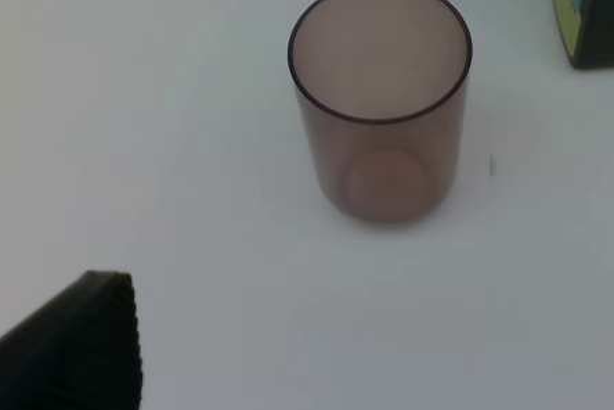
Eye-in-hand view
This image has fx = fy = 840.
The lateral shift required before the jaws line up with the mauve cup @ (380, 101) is 3 millimetres to the left.
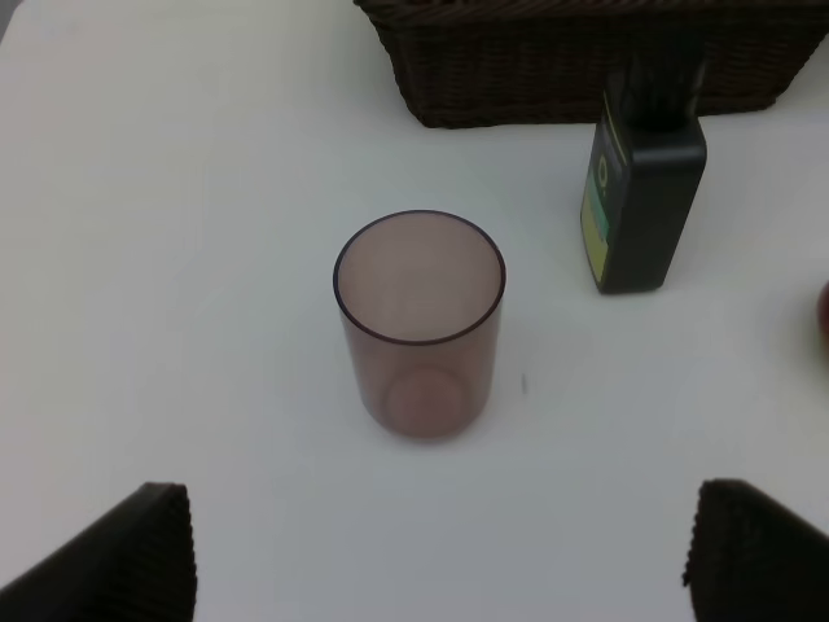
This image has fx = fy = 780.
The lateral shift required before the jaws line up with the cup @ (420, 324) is 3 millimetres to the left.
